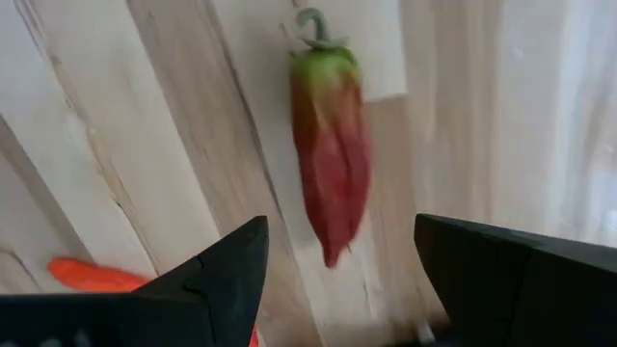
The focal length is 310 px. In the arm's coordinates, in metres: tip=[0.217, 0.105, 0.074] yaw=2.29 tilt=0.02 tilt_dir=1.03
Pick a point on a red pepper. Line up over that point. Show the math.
Red pepper: pixel (333, 181)
Going straight down, the gripper lands at: (334, 168)
Offset right in the image ≈ 0.000 m
Offset up in the image ≈ -0.009 m
Image right, in the arm's axes = (cos(yaw), sin(yaw)) = (cos(2.29), sin(2.29)) = (-0.659, 0.752)
Image up, in the arm's axes = (-sin(yaw), cos(yaw)) = (-0.752, -0.659)
Move = offset right * image right + offset up * image up = 0.000 * (-0.659, 0.752) + (-0.009) * (-0.752, -0.659) = (0.007, 0.006) m
New position = tip + move = (0.217, 0.105) + (0.007, 0.006) = (0.224, 0.111) m
Length of the move = sqrt(0.007^2 + 0.006^2) = 0.009 m
Lined up before the move (within 0.02 m)? 0.009 < 0.02, so yes
